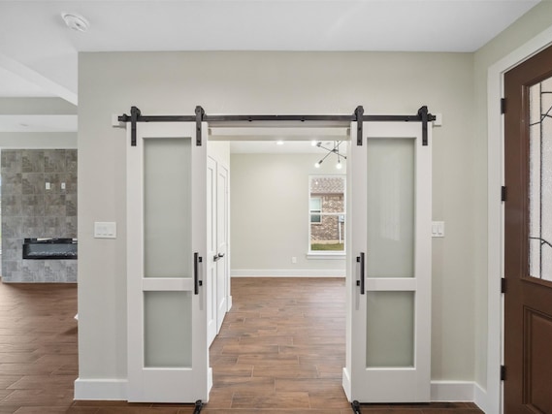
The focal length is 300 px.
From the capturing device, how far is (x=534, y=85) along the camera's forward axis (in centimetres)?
183

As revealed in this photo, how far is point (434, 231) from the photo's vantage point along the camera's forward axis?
7.54 feet

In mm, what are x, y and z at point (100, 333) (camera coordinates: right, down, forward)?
(-1347, 968, 2296)

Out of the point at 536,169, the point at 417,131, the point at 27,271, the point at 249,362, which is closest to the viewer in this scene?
the point at 536,169

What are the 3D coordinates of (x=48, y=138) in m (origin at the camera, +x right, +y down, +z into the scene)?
(-4.32, -1.31, 5.68)

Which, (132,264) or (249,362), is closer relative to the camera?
(132,264)

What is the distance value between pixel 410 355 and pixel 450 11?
239cm

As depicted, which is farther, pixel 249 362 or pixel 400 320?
pixel 249 362

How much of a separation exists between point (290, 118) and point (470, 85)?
4.63ft

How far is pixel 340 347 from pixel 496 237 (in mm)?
1901

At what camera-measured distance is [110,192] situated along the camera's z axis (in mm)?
2310

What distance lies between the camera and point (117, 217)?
7.56 feet

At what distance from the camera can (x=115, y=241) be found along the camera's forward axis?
2.31m

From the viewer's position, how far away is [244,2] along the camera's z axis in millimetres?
1770

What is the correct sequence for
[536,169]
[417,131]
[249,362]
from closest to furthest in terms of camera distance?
[536,169]
[417,131]
[249,362]

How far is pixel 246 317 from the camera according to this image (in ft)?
13.3

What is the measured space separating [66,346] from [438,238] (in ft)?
12.7

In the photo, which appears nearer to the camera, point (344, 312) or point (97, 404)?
point (97, 404)

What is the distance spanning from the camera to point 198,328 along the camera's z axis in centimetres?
222

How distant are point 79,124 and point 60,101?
8.64ft

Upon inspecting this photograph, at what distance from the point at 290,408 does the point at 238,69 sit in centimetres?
258

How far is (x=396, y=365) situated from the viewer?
228cm

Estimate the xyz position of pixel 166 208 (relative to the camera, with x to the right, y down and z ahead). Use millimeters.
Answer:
(-834, 15, 2276)
